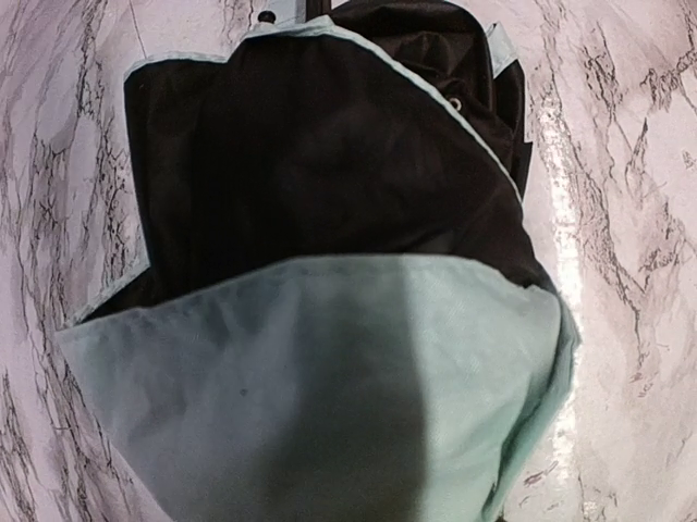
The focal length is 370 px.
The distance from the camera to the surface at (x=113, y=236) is 0.134 meters.
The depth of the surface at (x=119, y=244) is 0.132 meters.
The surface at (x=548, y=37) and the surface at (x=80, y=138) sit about 0.217 meters from each other.
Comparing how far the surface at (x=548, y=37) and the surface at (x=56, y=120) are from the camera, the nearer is the surface at (x=548, y=37).
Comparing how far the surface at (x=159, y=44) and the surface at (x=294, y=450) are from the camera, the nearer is the surface at (x=294, y=450).
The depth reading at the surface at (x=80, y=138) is 0.145 meters.
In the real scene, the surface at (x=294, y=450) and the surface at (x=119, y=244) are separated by 0.129 meters, point to point.
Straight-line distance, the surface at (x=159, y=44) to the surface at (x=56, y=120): 0.084 meters.
